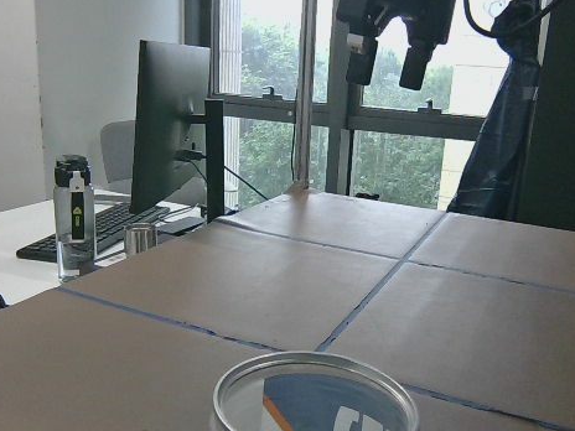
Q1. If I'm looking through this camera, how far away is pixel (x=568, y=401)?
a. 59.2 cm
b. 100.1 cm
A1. a

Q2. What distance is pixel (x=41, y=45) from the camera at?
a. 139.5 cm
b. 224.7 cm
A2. b

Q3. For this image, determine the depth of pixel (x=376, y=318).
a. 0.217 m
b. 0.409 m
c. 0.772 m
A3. c

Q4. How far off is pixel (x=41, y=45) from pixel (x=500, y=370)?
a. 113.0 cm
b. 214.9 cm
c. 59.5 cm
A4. b

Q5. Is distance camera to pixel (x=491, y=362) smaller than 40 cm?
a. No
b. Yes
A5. a

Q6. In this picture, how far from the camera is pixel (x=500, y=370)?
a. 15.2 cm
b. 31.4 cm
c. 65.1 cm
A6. c

